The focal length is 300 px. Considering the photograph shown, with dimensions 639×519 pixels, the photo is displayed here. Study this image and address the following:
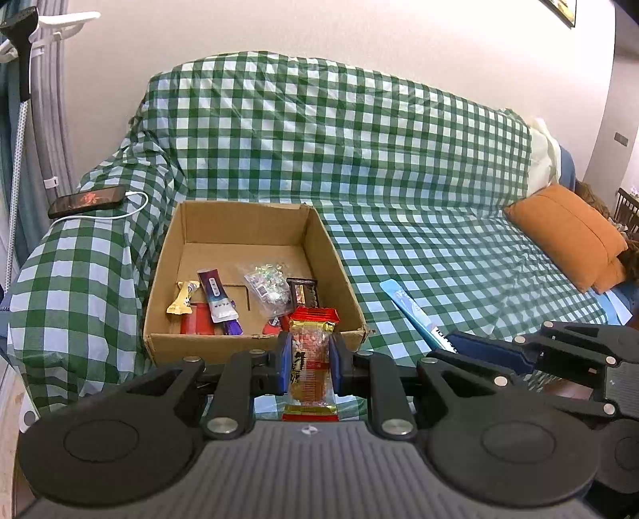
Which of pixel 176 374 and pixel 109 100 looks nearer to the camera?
pixel 176 374

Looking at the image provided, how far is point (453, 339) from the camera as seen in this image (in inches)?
6.13

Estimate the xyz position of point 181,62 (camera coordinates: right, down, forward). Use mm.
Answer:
(-414, -652, 721)

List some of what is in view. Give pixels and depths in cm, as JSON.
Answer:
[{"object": "yellow bar", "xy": [183, 298], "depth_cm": 43.0}, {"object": "checked sofa cover", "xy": [399, 180], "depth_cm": 92.3}, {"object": "purple sachet", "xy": [218, 298], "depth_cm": 46.7}, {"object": "dark bar", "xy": [306, 292], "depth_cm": 50.7}, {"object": "red-and-gold snack pack", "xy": [312, 359], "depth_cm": 14.1}, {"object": "box", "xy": [256, 343], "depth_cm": 33.6}]

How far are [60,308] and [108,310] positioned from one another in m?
0.078

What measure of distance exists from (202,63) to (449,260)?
893mm

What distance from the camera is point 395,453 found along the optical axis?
50 millimetres

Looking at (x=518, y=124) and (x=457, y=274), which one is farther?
(x=518, y=124)

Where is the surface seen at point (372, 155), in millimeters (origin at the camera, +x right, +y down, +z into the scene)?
(189, -345, 866)

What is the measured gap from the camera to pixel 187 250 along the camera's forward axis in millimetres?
586

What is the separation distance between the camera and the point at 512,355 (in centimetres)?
13.2

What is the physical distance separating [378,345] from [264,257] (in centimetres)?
29.4

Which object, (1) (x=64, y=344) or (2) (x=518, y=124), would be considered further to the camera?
(2) (x=518, y=124)

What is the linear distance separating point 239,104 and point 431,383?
0.829 meters

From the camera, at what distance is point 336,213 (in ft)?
2.874

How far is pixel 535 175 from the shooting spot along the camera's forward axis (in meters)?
1.046

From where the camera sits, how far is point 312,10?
0.693 meters

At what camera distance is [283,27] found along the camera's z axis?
2.349 feet
